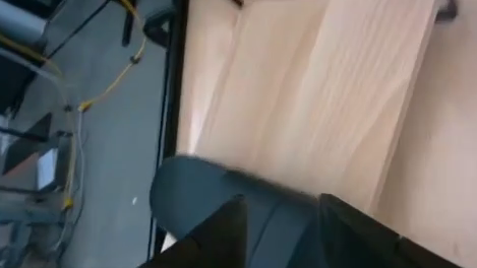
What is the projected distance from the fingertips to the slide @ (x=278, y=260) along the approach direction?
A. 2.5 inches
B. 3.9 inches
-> A. 2.5 inches
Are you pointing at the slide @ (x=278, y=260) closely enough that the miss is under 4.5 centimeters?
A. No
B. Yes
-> A. No
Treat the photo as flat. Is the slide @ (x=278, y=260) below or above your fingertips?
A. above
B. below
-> B. below
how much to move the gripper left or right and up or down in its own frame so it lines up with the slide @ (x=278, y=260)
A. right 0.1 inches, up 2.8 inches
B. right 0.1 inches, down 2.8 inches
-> B. right 0.1 inches, down 2.8 inches
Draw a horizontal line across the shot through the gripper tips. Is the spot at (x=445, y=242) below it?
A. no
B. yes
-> B. yes
